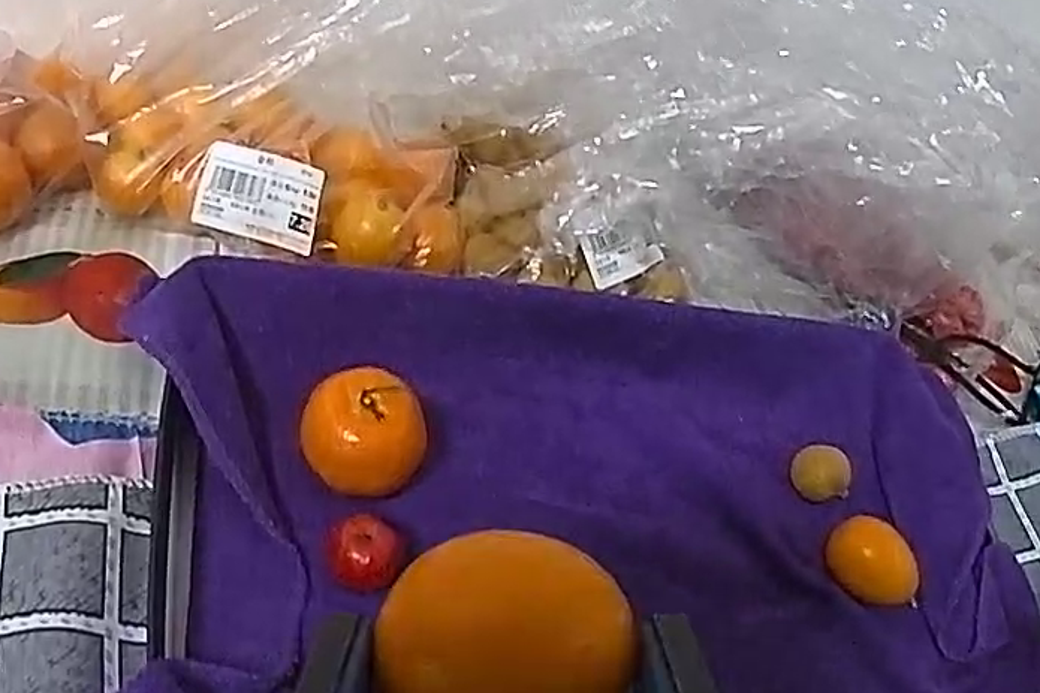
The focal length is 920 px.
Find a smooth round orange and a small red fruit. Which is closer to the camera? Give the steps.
Smooth round orange: at (506, 639), depth ≈ 10.6 cm
Small red fruit: at (365, 553), depth ≈ 28.4 cm
Comparison: 10.6 < 28.4
Closer to the camera: smooth round orange
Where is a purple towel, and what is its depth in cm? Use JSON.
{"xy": [632, 430], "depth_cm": 37.4}
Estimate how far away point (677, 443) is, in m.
0.37
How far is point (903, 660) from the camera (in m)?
0.33
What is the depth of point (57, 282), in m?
0.34
